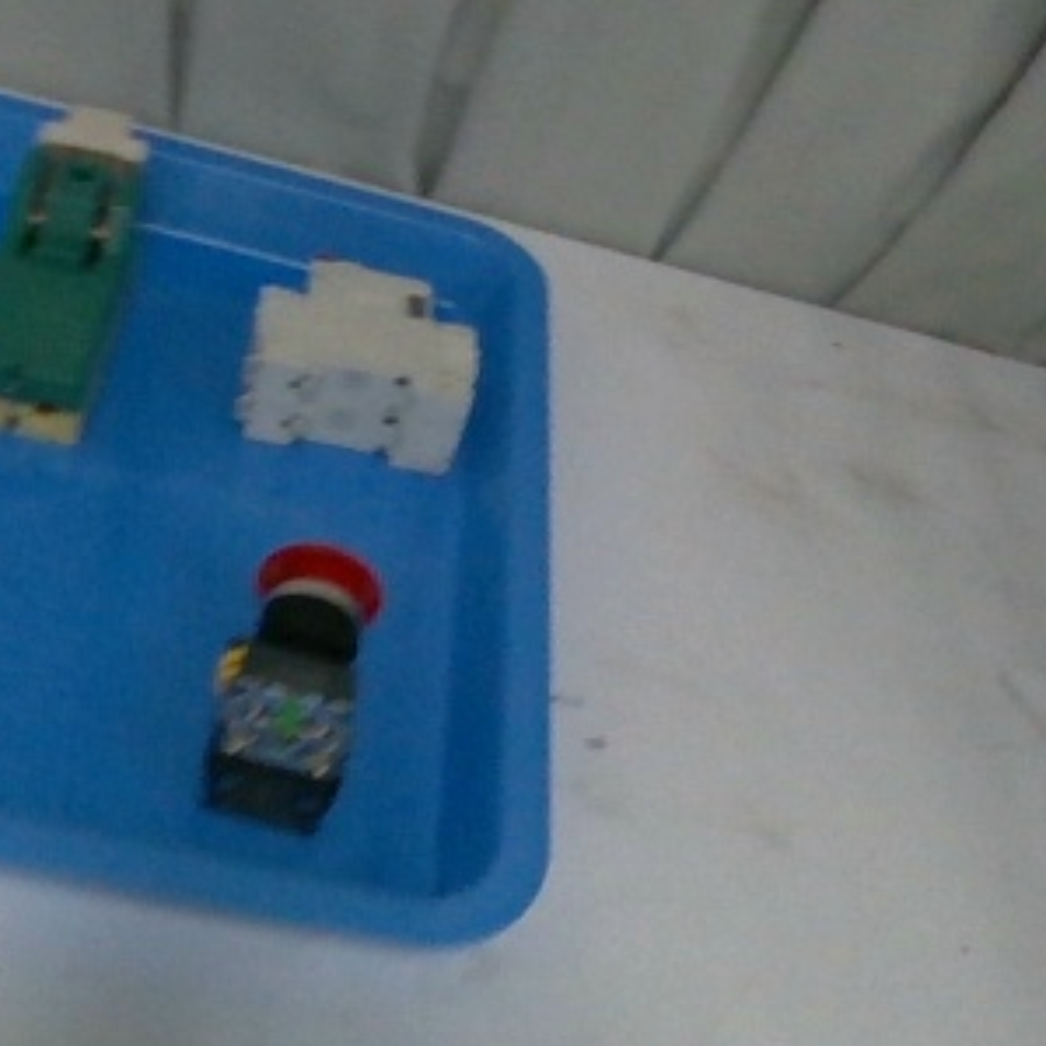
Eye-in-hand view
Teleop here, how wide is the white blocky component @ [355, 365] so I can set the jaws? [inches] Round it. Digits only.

3

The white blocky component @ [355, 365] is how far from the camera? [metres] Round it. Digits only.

0.47

